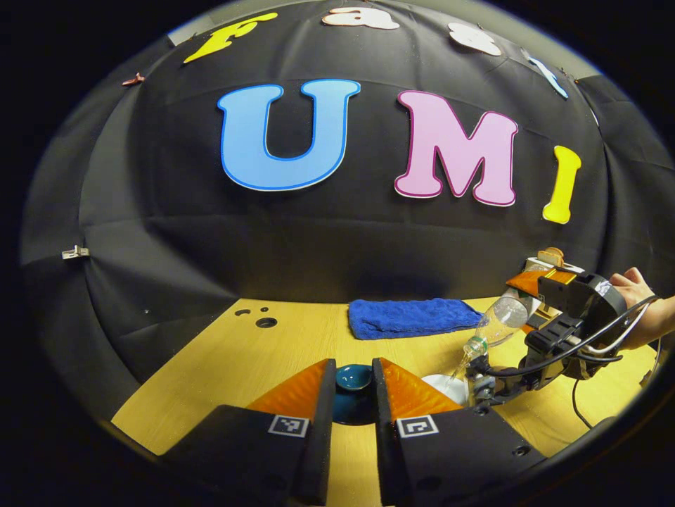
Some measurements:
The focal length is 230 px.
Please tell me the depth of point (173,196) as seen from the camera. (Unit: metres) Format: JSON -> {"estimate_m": 0.467}
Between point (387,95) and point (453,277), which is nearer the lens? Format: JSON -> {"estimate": "point (387,95)"}
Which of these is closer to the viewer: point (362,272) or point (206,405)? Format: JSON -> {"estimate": "point (206,405)"}
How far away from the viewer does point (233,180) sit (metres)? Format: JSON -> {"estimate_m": 0.452}
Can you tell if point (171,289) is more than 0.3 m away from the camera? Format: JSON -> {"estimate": true}
